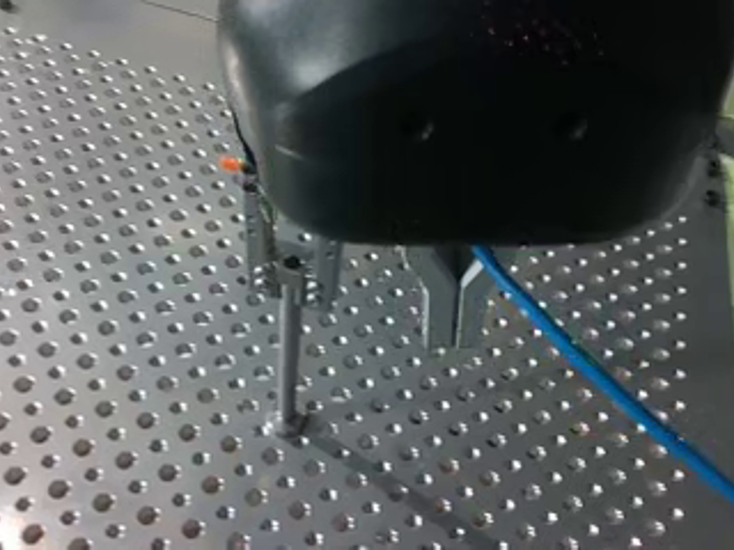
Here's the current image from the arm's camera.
Looking through the camera, the spot at pixel (x=705, y=512) is about 323 millimeters away.
From the viewpoint of this photo, the spot at pixel (x=232, y=312) is 366 millimeters away.
Between the thin upright post at (x=287, y=354) and the spot at pixel (x=712, y=255), the more distant from the lens is the spot at pixel (x=712, y=255).
The camera sees the spot at pixel (x=219, y=166) at a depth of 428 millimeters.
The vector from the spot at pixel (x=232, y=312) to the thin upright post at (x=287, y=354) has a length of 95 millimeters.
Measured from the camera, the spot at pixel (x=443, y=436) is 335 millimeters away.
The segment joining the spot at pixel (x=712, y=255) and the spot at pixel (x=443, y=436) has a length of 218 millimeters.
By my estimate, the spot at pixel (x=161, y=454) is 317 millimeters from the camera.
